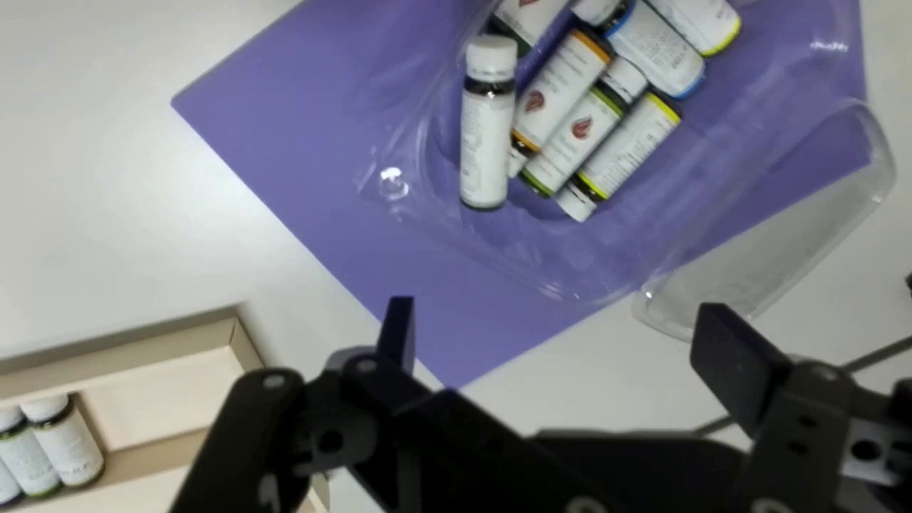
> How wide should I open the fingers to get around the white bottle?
2.3 centimeters
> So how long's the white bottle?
8.1 centimeters
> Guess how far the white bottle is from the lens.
24.0 centimeters
